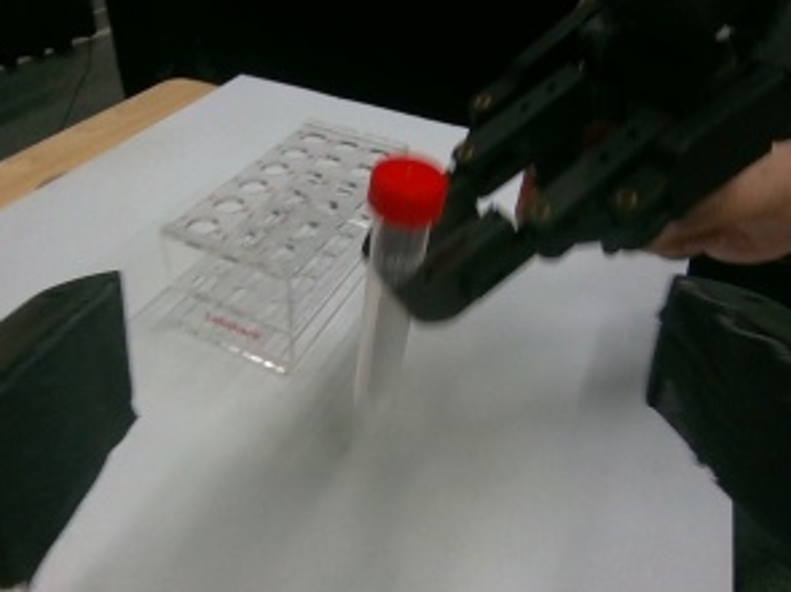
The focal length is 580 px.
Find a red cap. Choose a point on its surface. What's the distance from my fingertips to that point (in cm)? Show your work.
Where the fingertips would meet: at (388, 313), depth ≈ 11.2 cm
Red cap: at (408, 178), depth ≈ 16.0 cm
Forward = object depth - fingertip depth = 16.0 - 11.2 = 4.8 cm
Right of the fingertips ≈ 1.0 cm
Down from the fingertips ≈ -3.4 cm
Total distance = √(forward² + right² + down²) = √(4.8² + 1.0² + (-3.4)²) = 6.0 cm
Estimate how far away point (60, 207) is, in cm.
44.3
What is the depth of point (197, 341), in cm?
34.3
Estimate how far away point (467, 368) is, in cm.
33.3
